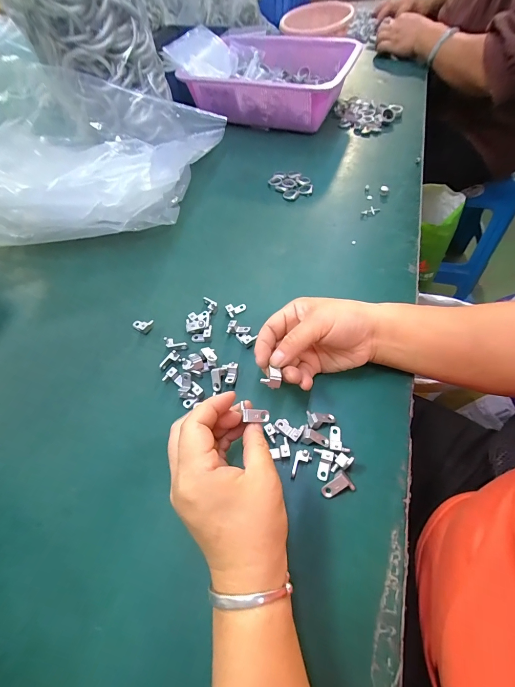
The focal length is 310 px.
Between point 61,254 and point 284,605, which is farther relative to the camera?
point 61,254

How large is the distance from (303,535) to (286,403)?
0.11 m

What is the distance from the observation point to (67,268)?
42.7 cm

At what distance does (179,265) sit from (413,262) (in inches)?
11.84

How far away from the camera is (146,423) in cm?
30.2

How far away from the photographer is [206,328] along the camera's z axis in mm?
342

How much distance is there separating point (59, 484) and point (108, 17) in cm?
61.3

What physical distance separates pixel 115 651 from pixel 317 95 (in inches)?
27.59

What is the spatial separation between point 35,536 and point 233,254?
1.184 feet

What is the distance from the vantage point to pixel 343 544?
0.24 metres

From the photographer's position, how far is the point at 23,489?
0.27 m

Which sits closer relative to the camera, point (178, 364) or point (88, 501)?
point (88, 501)

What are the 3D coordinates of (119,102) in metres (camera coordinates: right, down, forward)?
(-0.221, -0.385, 0.492)

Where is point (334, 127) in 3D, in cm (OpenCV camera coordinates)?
(14.4, -40.4, 57.5)

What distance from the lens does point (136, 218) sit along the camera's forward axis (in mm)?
407

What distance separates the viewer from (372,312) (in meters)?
0.28

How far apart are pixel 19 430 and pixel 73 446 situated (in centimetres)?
5.9

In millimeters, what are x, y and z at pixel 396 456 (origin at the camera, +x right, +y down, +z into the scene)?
(120, 98, 266)

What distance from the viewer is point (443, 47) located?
57.4 centimetres

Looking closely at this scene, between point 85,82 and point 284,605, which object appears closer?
point 284,605

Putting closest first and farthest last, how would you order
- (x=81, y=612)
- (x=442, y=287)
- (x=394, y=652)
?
(x=394, y=652) → (x=81, y=612) → (x=442, y=287)

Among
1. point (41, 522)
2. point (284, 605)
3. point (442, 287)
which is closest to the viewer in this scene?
point (284, 605)

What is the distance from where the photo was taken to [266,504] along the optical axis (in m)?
0.19
